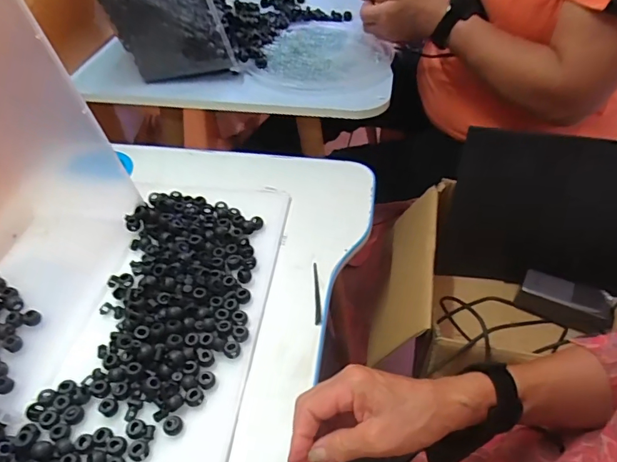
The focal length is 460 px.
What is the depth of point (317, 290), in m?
0.53
